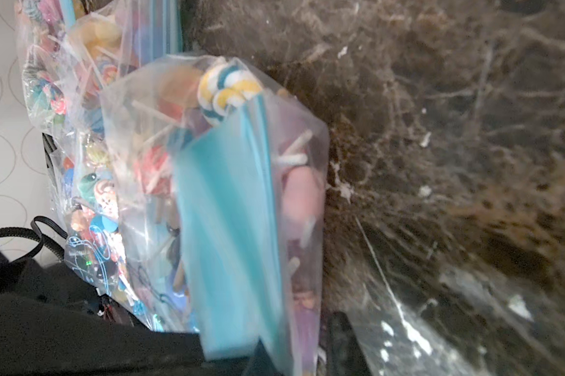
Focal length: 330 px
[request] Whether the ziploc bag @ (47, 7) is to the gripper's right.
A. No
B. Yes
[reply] A. No
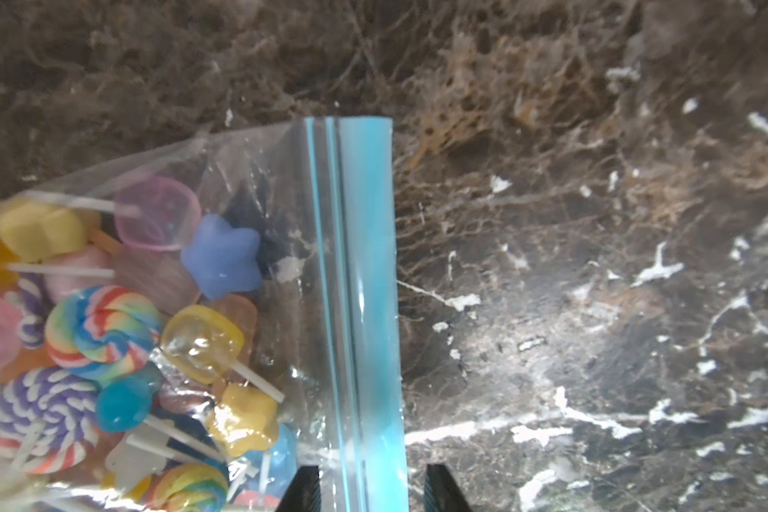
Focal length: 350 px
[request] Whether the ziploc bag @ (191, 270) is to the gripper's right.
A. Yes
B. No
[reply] B. No
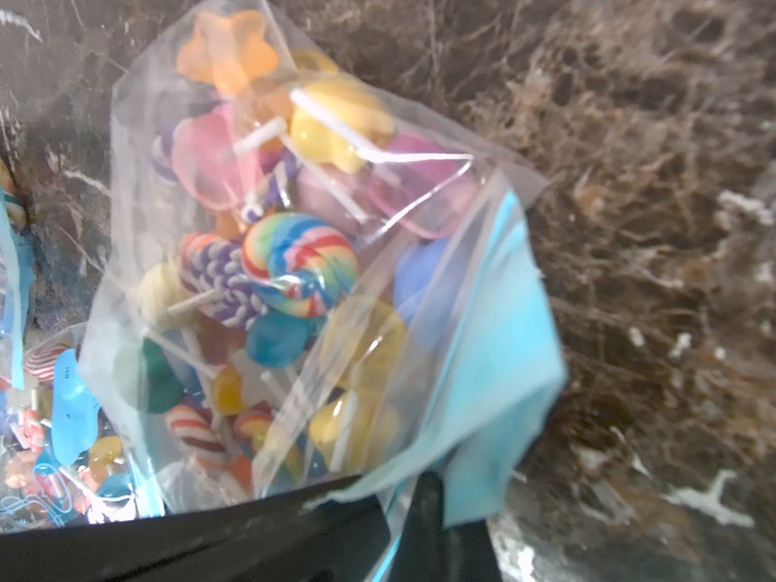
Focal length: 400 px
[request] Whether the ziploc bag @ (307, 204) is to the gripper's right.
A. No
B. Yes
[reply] A. No
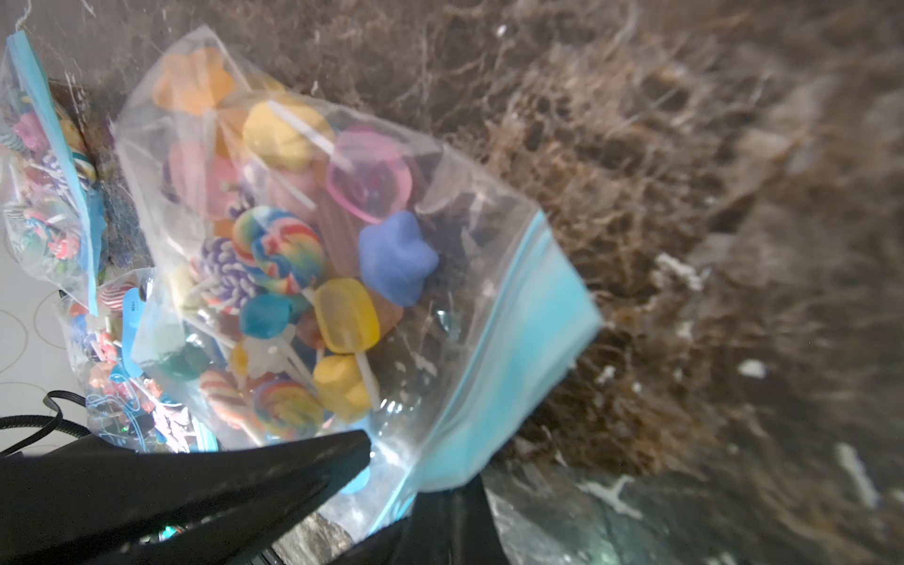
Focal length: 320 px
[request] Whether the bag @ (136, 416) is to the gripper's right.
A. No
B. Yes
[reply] A. No
